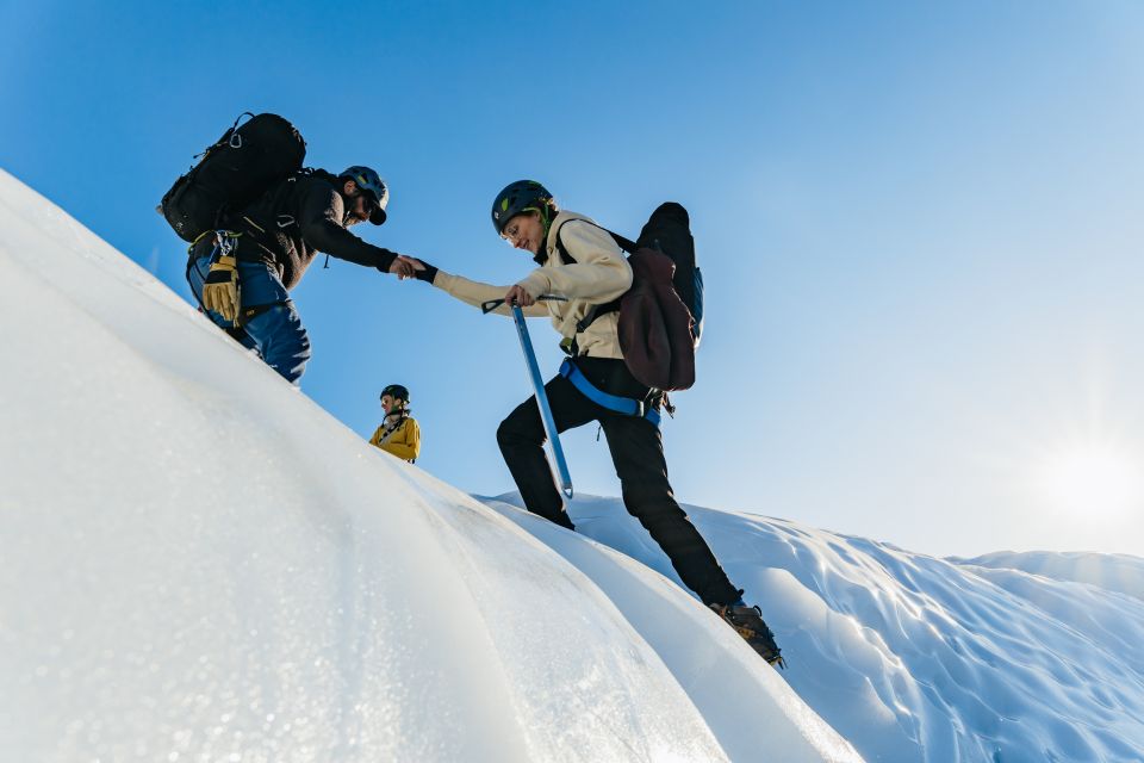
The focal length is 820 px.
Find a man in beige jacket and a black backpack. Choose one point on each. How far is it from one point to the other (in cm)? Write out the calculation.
Man in beige jacket: at (592, 388), depth: about 256.8 cm
Black backpack: at (657, 302), depth: about 247.5 cm
Offset across the image: about 32.2 cm
Depth offset = 256.8 - 247.5 = 9.3 cm
Distance = sqrt(offset across the image^2 + depth offset^2) = sqrt(32.2^2 + 9.3^2) = 33.5 cm
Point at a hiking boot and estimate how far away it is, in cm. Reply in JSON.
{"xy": [752, 630], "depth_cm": 224.1}
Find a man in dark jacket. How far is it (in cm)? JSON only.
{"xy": [283, 259], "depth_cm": 286.0}
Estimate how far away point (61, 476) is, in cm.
83.0
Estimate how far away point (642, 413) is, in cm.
254.8
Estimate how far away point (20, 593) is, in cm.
76.9
